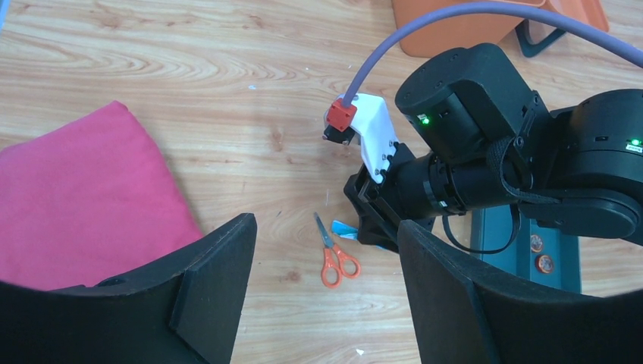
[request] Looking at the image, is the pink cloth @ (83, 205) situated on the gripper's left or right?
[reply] Left
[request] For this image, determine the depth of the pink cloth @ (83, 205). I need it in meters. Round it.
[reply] 0.30 metres
